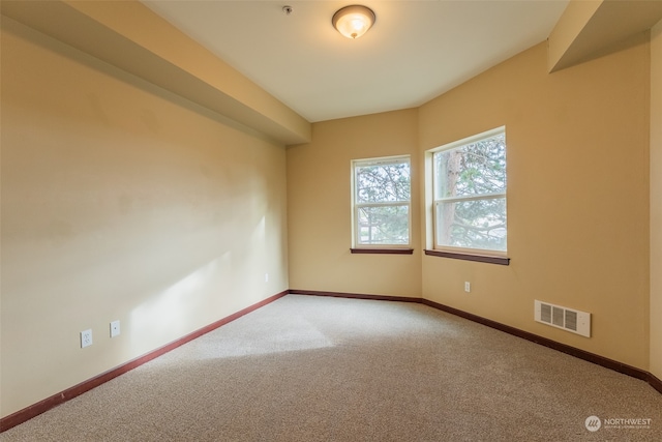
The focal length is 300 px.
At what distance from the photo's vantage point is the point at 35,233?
71.6 inches

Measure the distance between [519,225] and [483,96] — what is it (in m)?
1.35

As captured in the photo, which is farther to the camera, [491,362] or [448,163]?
[448,163]

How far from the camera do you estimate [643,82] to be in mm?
2016

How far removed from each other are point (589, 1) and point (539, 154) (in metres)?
1.12

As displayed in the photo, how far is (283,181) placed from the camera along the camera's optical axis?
4.61 metres

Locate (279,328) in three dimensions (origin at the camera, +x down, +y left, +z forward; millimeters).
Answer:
(1129, 537, 3176)

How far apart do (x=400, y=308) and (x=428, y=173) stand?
1.76m

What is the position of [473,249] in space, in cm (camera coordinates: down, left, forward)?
(32, -159, 338)

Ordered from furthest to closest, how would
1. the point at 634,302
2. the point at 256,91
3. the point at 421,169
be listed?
the point at 421,169, the point at 256,91, the point at 634,302

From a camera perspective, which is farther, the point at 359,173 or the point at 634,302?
the point at 359,173

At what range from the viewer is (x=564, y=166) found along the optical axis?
2449mm

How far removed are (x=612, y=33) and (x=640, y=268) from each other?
157 cm

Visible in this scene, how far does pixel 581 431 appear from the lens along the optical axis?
61.6 inches

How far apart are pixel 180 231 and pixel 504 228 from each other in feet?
10.3

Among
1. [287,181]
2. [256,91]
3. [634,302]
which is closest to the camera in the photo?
[634,302]

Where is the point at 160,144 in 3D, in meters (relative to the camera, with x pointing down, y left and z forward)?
(-0.67, 1.48, 2.63)

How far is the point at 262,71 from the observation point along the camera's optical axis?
2.96 meters

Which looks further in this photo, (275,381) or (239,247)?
(239,247)

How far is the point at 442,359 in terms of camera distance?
2387 mm

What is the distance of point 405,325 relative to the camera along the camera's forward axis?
10.5ft

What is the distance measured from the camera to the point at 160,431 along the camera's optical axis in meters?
1.63

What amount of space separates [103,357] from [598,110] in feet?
13.2
